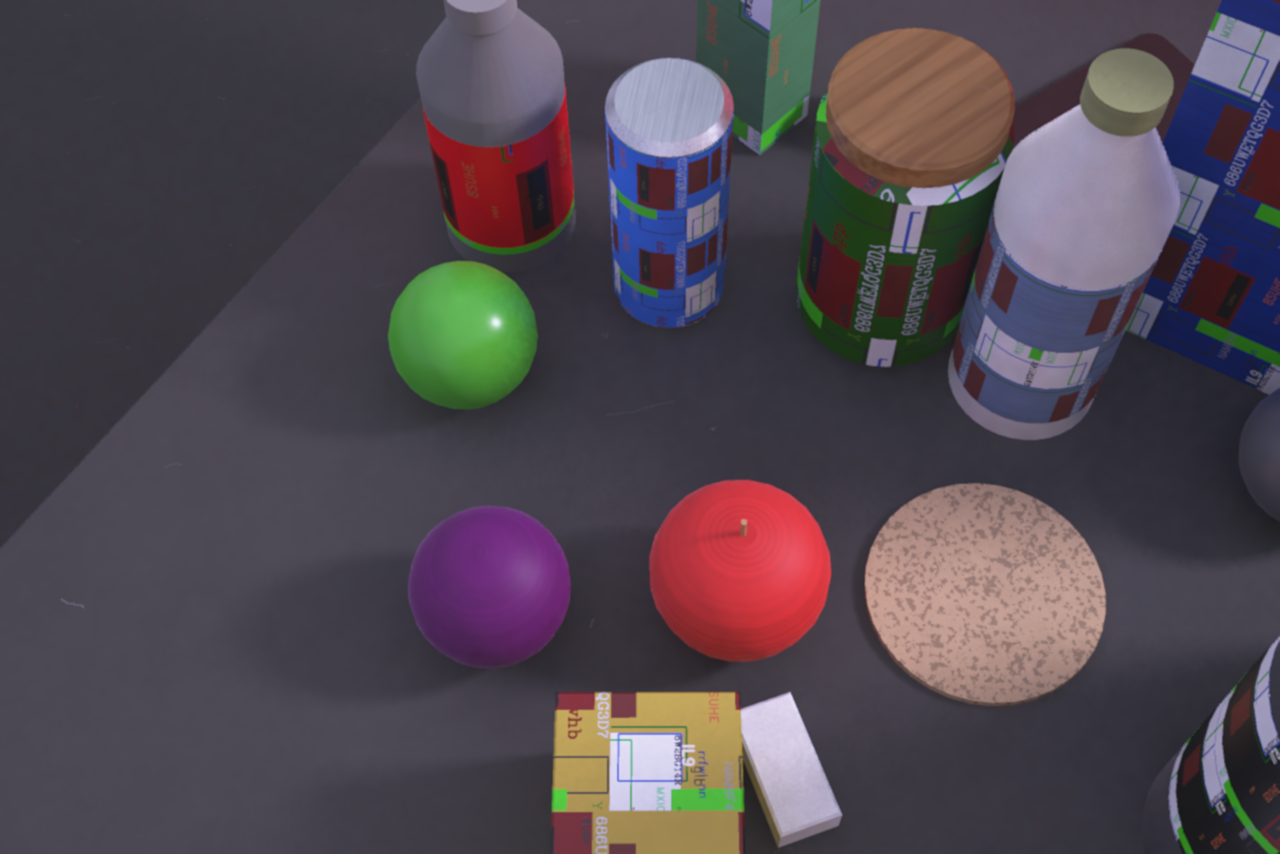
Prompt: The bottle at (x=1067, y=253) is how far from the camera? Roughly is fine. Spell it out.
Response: Sixty centimetres

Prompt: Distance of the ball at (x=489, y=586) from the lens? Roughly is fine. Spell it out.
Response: Sixty-two centimetres

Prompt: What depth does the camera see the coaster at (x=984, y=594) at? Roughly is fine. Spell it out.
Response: Sixty-eight centimetres

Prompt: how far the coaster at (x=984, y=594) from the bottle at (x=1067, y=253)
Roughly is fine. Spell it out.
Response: Sixteen centimetres

